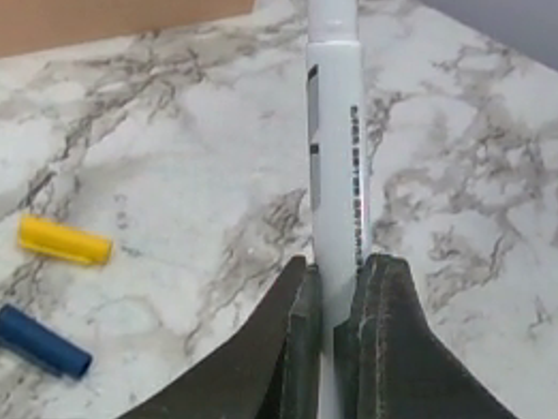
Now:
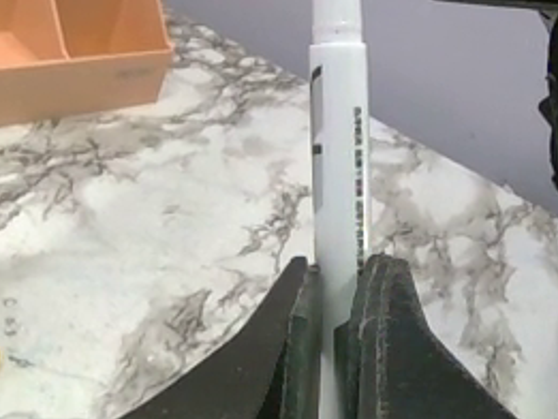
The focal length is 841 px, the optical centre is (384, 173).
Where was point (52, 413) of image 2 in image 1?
[162, 297]
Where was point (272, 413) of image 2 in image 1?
on the gripper
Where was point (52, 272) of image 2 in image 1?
[158, 171]
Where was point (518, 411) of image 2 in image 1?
out of view
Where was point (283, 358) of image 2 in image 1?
on the gripper
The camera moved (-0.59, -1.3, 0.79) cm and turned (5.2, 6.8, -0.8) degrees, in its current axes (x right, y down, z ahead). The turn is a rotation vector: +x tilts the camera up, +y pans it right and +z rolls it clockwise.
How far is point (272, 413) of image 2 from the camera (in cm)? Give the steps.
In image 1: it moves with the camera, so can't triangulate
Estimated depth ≈ 8.2 cm
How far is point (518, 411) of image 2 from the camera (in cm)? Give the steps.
In image 1: out of view, so can't triangulate
Estimated depth ≈ 47.1 cm
